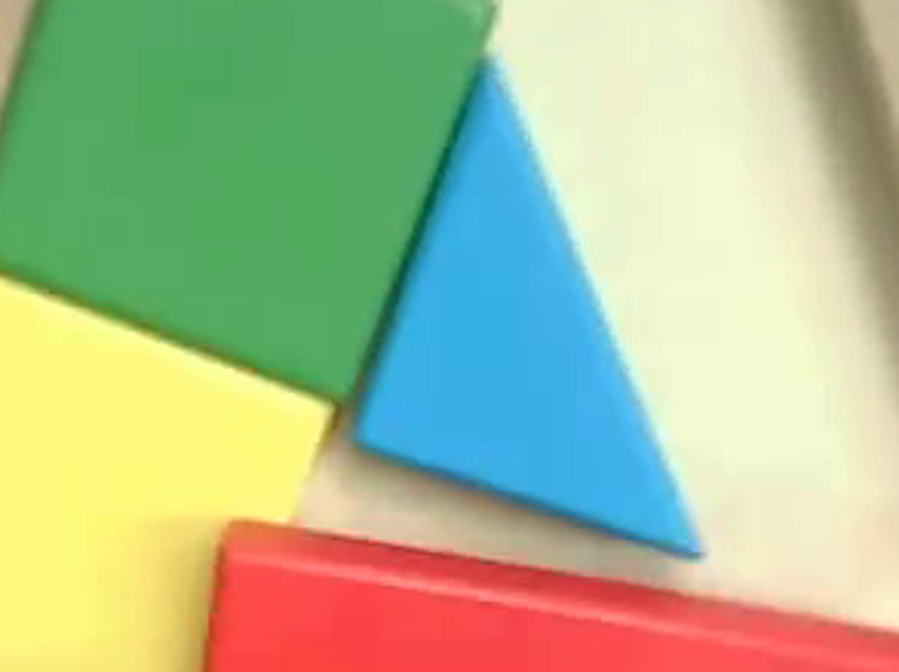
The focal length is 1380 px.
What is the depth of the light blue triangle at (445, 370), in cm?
11.5
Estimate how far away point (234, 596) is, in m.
0.12
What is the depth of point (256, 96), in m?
0.11
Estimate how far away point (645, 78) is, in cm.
11.4
